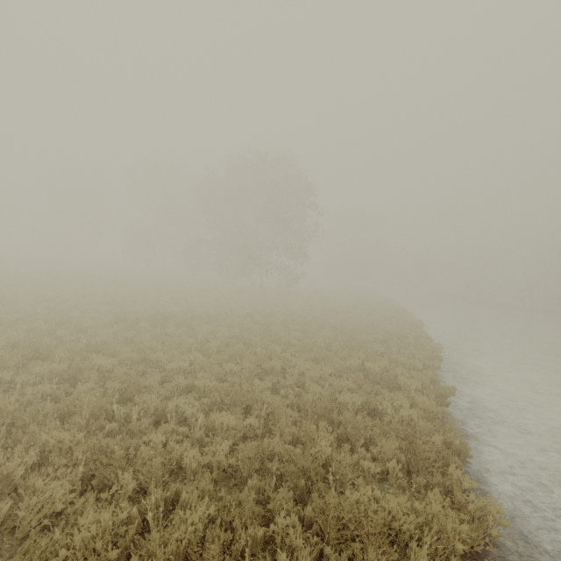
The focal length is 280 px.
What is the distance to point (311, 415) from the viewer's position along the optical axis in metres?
6.28

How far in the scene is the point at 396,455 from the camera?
5.61m

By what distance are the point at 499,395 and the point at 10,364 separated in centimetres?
1582

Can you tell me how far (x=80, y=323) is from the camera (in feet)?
38.3

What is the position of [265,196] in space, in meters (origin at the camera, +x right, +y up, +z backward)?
(-1.66, 9.08, -30.42)

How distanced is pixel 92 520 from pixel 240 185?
1243 inches

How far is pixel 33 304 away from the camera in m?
14.3

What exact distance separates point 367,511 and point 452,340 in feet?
62.9

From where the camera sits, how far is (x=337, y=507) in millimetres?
3941

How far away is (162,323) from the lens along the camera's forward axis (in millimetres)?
13070

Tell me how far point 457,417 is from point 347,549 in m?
6.23

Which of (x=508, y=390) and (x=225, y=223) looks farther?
(x=225, y=223)

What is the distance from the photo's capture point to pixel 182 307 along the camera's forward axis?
18375 millimetres

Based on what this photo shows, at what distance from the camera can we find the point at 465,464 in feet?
19.8

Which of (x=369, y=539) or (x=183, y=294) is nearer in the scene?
(x=369, y=539)

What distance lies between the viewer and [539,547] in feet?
14.3

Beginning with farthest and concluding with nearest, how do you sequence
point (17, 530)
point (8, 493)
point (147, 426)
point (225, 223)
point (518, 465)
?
point (225, 223)
point (518, 465)
point (147, 426)
point (8, 493)
point (17, 530)

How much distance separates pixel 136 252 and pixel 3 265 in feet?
58.6

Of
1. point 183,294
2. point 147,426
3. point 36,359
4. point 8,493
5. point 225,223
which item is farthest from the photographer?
point 225,223

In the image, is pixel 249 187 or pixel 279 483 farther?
pixel 249 187

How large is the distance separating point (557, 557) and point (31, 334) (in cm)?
1416
